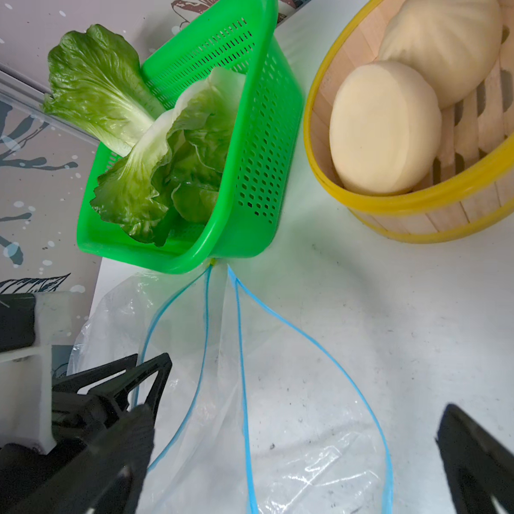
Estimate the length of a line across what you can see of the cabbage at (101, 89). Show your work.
True span ≈ 13.2 cm
Edge pixels: (80, 127), (128, 43)
Apparent span = √((128 - 80)² + (127 - 43)²) = 97 px
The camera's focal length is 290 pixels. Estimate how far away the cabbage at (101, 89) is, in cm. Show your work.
Depth = focal length × true span / apparent span = 290 × 13.2 / 97 = 39.5 cm
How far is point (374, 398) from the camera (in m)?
0.21
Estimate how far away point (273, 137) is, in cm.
28.5
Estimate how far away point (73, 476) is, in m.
0.07
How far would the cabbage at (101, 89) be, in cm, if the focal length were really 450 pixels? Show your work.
Depth = focal length × true span / apparent span = 450 × 13.2 / 97 = 61.2 cm
